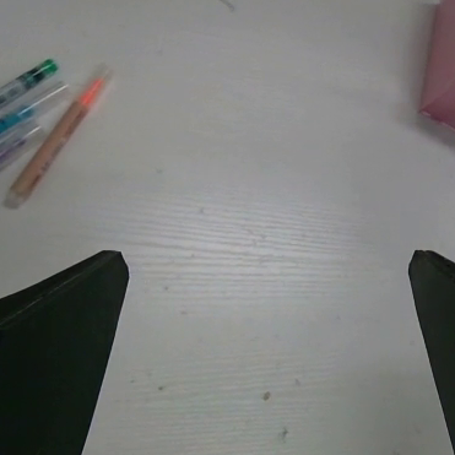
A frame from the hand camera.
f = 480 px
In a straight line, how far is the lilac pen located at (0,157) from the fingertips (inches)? 9.3 inches
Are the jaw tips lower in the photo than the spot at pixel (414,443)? no
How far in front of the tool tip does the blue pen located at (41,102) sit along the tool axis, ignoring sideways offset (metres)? 0.178 metres
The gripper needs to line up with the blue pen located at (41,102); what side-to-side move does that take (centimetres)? 15.9 centimetres left
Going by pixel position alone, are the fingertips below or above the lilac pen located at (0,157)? below
